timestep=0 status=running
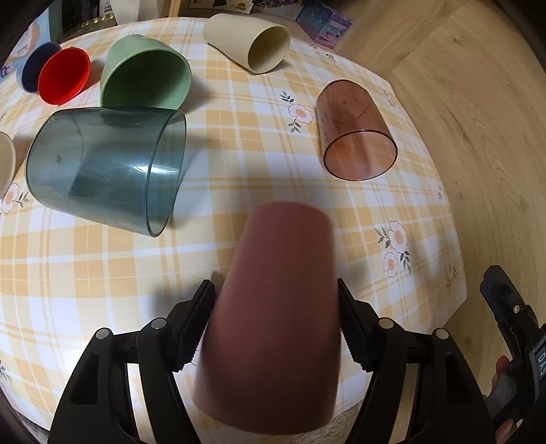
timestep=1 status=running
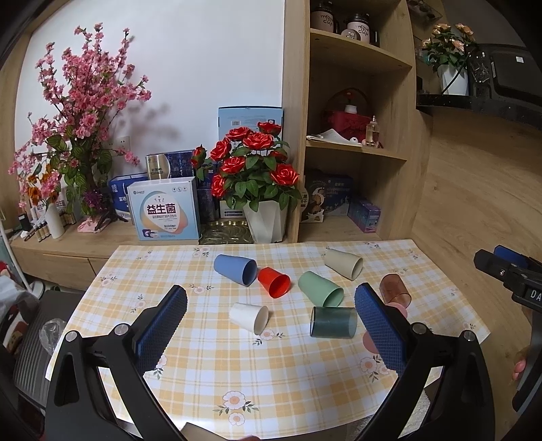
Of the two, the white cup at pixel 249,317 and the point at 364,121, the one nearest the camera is the white cup at pixel 249,317.
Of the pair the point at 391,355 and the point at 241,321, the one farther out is the point at 241,321.
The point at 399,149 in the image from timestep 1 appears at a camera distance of 658 mm.
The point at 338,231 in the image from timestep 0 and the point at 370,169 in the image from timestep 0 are 73 mm apart.
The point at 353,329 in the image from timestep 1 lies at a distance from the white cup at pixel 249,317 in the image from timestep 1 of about 217 mm.
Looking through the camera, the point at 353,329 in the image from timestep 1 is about 370 mm away.
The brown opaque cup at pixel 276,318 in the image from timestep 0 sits 70 mm from the camera.
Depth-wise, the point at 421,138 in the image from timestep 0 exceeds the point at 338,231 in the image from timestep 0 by 188 mm.
